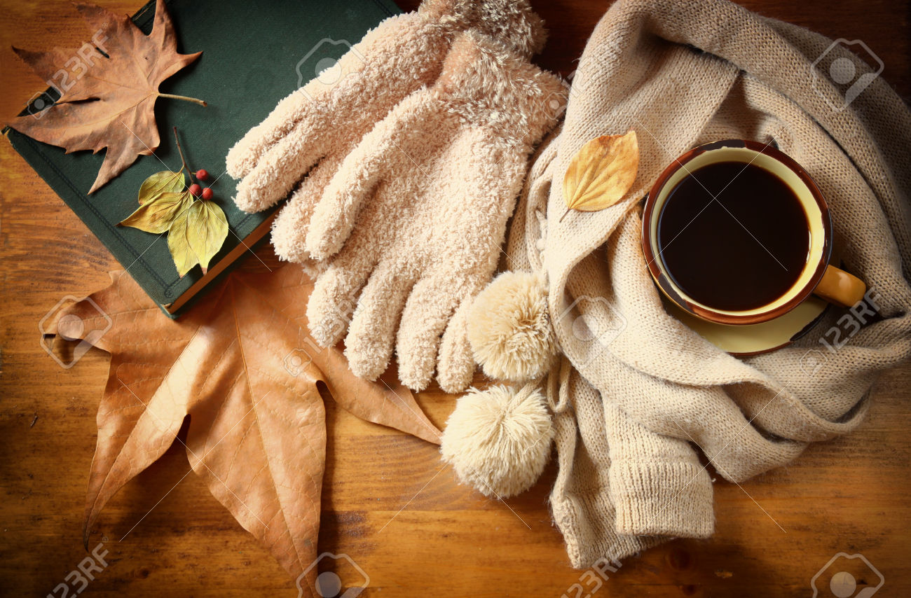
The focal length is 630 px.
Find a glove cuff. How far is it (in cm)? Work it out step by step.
Position in the image: (500, 89)
Edges: (446, 58), (558, 120)
Span in the image = sqrt((558 - 446)^2 + (120 - 58)^2) = 128 px
Real span ≈ 7.6 cm
Depth = focal length * real span / span in the image = 630 * 7.6 / 128 = 37.4 cm
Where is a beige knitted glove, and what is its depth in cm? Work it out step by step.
Position in the image: (427, 212)
Edges: (356, 373), (504, 48)
Span in the image = sqrt((504 - 356)^2 + (373 - 48)^2) = 357 px
Real span ≈ 21.9 cm
Depth = focal length * real span / span in the image = 630 * 21.9 / 357 = 38.6 cm
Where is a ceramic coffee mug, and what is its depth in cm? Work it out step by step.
Position in the image: (816, 225)
Edges: (656, 181), (862, 294)
Span in the image = sqrt((862 - 656)^2 + (294 - 181)^2) = 235 px
Real span ≈ 11.8 cm
Depth = focal length * real span / span in the image = 630 * 11.8 / 235 = 31.6 cm
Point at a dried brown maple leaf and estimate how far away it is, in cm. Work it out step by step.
Position in the image: (228, 398)
Edges: (61, 316), (438, 442)
Span in the image = sqrt((438 - 61)^2 + (442 - 316)^2) = 397 px
Real span ≈ 24.8 cm
Depth = focal length * real span / span in the image = 630 * 24.8 / 397 = 39.4 cm
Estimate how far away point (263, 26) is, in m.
0.399
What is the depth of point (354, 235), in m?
0.392
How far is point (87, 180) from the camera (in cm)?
39.5
